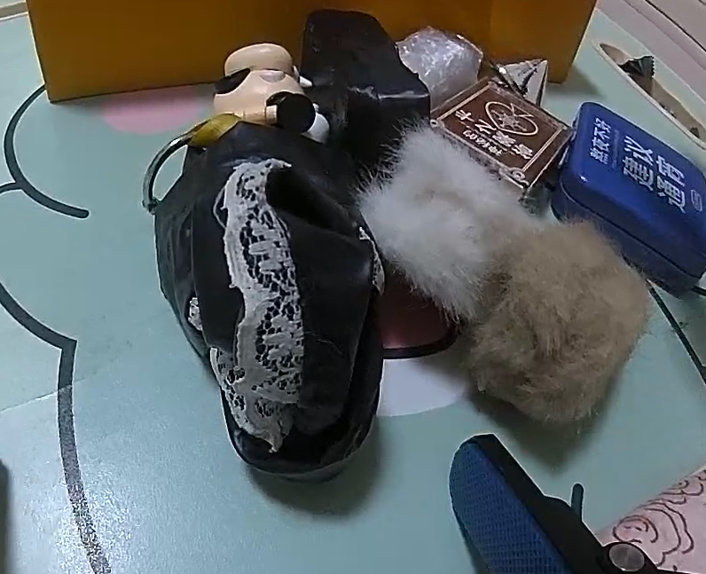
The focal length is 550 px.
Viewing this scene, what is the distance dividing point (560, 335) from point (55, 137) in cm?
16.9

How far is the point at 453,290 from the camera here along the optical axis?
124 millimetres

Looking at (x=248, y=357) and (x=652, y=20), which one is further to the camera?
(x=652, y=20)

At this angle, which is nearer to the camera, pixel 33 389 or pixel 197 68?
pixel 33 389

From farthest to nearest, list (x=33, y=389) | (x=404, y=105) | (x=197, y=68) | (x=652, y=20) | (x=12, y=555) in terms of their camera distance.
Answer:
(x=652, y=20) → (x=197, y=68) → (x=404, y=105) → (x=33, y=389) → (x=12, y=555)

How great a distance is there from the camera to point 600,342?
0.118 metres

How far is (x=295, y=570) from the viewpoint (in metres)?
0.106

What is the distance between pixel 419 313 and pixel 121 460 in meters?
0.086

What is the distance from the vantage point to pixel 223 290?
0.094 metres

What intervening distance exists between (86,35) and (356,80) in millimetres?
98

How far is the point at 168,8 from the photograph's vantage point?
6.48 inches

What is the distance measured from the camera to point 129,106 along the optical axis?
18.2cm

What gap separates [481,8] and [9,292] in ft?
0.684

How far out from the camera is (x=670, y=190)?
6.81 inches

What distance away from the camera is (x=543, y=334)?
11.6cm

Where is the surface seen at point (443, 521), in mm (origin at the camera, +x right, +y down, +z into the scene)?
(24, 54, 119)

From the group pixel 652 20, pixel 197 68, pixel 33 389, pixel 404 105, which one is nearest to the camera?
pixel 33 389

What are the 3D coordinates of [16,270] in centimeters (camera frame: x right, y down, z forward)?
(-9.3, -0.5, 13.2)

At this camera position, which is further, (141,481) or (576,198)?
(576,198)

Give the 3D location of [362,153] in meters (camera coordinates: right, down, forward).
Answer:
(0.003, -0.036, 0.148)

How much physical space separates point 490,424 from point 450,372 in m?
0.018

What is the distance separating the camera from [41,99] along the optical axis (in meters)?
0.177

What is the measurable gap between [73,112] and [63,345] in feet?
0.331
